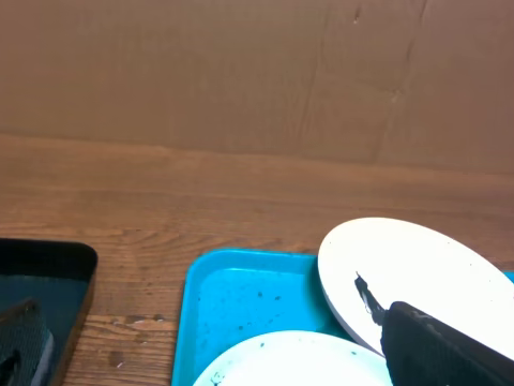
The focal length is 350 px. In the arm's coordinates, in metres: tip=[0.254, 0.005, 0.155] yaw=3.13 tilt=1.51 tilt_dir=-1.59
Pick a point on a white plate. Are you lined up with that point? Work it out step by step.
White plate: pixel (421, 269)
Going straight down, the gripper lands: below the image
Offset right in the image: about 0.230 m
Offset up in the image: about 0.205 m
Image right, in the arm's axes = (cos(yaw), sin(yaw)) = (cos(3.13), sin(3.13)) = (-1.000, 0.012)
Image up, in the arm's axes = (-sin(yaw), cos(yaw)) = (-0.012, -1.000)
Move = offset right * image right + offset up * image up = 0.230 * (-1.000, 0.012) + 0.205 * (-0.012, -1.000) = (-0.232, -0.202) m
Target = tip + move = (0.254, 0.005) + (-0.232, -0.202) = (0.022, -0.197) m
Distance to move = sqrt((-0.232)^2 + (-0.202)^2) = 0.308 m
Lined up (within 0.02 m)? 0.308 >= 0.02, so no
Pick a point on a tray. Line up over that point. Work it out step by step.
Tray: pixel (254, 295)
Going straight down, the gripper lands: below the image
Offset right in the image: about 0.055 m
Offset up in the image: about 0.169 m
Image right, in the arm's axes = (cos(yaw), sin(yaw)) = (cos(3.13), sin(3.13)) = (-1.000, 0.012)
Image up, in the arm's axes = (-sin(yaw), cos(yaw)) = (-0.012, -1.000)
Move = offset right * image right + offset up * image up = 0.055 * (-1.000, 0.012) + 0.169 * (-0.012, -1.000) = (-0.057, -0.168) m
Target = tip + move = (0.254, 0.005) + (-0.057, -0.168) = (0.197, -0.163) m
Distance to move = sqrt((-0.057)^2 + (-0.168)^2) = 0.177 m
Lined up already (within 0.02 m)? 0.177 >= 0.02, so no
